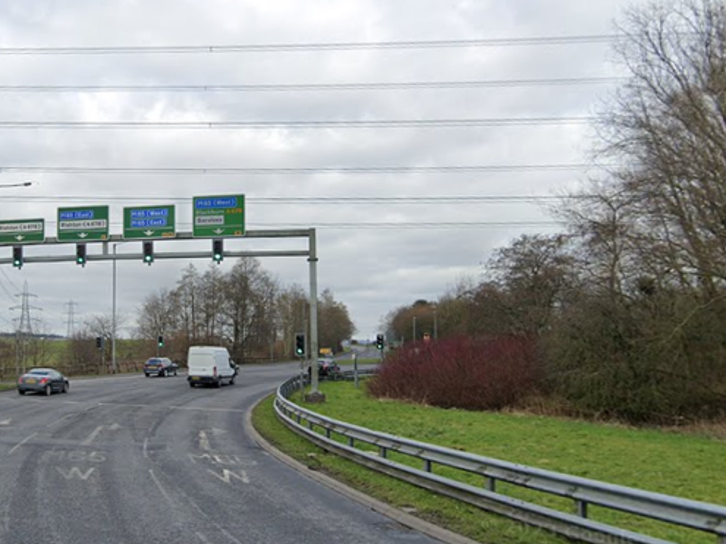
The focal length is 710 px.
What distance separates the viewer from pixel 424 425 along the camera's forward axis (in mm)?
21969

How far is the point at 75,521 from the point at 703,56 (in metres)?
24.2

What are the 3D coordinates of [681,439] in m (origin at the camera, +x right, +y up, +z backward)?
(9.30, -4.95, -21.86)

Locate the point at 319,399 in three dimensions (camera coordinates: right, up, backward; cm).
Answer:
(-173, -493, -2719)

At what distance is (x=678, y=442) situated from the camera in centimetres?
2067

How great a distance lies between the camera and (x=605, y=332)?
28334mm

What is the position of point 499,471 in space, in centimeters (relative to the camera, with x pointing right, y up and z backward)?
(181, -268, -968)

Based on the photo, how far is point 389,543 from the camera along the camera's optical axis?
8219mm

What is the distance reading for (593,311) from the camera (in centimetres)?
2843

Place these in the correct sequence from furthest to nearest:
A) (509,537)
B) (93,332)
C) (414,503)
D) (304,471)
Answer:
(93,332), (304,471), (414,503), (509,537)

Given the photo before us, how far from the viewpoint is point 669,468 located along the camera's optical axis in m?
14.9

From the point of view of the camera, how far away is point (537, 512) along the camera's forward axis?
29.0 feet

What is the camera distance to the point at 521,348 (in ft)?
110

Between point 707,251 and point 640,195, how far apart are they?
280 centimetres

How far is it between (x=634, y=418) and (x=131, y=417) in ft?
61.8

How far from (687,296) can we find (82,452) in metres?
20.8

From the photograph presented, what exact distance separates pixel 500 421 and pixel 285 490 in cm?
1487

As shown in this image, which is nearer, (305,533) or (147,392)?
(305,533)

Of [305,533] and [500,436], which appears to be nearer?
[305,533]

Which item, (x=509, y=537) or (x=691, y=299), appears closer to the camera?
(x=509, y=537)

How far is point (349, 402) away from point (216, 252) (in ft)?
30.3

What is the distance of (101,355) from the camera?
64.5 metres

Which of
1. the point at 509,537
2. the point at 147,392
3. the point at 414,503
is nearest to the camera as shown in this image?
the point at 509,537
